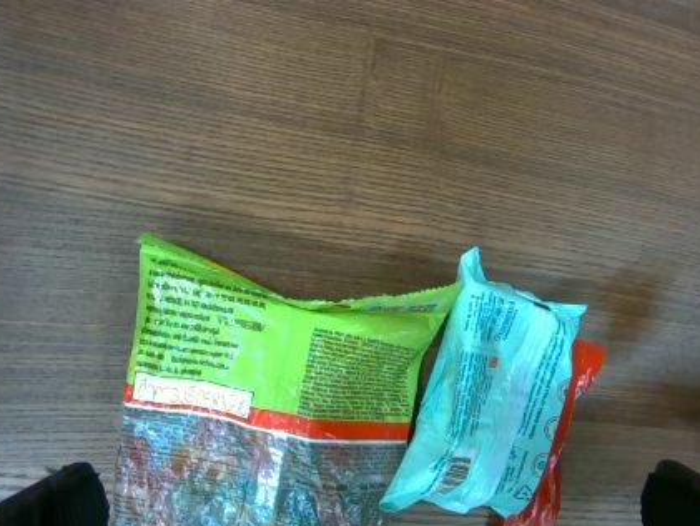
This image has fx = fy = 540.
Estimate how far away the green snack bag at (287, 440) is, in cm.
23.6
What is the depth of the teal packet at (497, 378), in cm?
25.8
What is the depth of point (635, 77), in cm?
30.5
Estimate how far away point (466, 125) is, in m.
0.279
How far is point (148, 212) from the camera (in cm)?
24.1
